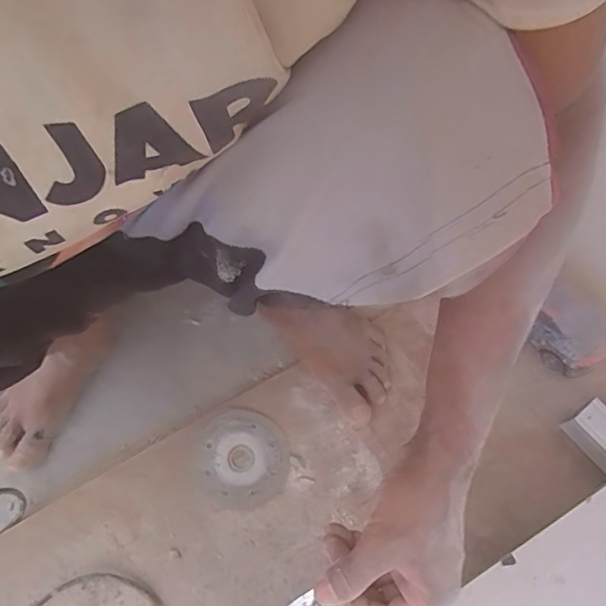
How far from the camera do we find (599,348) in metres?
0.567

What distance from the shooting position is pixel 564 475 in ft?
1.772

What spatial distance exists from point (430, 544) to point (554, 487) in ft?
0.917

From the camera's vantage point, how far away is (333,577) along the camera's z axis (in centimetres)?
32.8

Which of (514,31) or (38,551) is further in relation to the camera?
(38,551)

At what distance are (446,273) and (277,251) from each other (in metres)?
0.091

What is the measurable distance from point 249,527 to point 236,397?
14.1cm

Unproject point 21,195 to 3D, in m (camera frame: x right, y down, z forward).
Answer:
(-0.105, -0.040, 0.193)

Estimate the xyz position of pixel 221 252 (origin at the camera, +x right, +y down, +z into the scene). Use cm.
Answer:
(-5.1, -3.1, 32.6)

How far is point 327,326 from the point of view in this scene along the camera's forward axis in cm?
60.1

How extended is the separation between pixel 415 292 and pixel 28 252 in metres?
0.166

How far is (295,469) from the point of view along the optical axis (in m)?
0.557

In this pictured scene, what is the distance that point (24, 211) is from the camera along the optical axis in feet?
0.651

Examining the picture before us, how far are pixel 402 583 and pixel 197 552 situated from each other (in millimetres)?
262

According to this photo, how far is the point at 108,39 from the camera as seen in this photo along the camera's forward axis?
0.161 meters

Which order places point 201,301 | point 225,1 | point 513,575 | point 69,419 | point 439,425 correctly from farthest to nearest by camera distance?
point 201,301 > point 69,419 > point 513,575 > point 439,425 > point 225,1

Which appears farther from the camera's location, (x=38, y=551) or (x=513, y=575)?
(x=38, y=551)

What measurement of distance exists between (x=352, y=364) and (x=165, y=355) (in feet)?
0.722

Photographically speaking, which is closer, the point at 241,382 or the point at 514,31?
the point at 514,31

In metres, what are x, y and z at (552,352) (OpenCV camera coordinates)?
(0.275, 0.056, 0.593)

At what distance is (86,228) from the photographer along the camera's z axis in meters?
0.219

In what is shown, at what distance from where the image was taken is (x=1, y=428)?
56.1 cm

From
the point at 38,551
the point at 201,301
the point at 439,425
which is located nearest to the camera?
the point at 439,425
